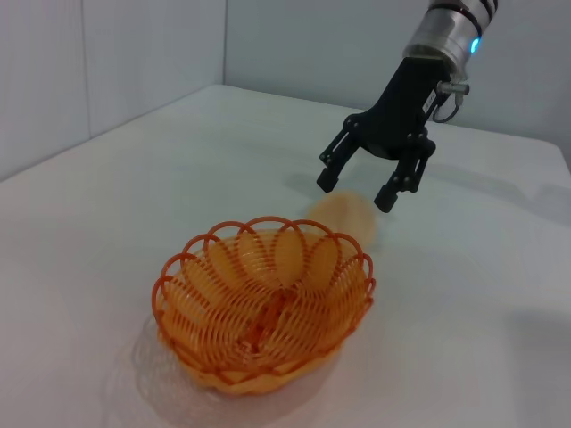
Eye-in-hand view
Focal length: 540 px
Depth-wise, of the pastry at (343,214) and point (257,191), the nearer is the pastry at (343,214).
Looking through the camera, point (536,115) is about 0.84 metres away.
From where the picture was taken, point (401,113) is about 0.47 metres away.
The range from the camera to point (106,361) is 0.33 metres.
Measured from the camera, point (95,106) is 0.64 metres away.
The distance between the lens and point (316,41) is 0.88 metres.
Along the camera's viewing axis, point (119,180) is 0.55 metres out.
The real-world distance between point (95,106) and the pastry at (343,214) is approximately 0.34 metres.
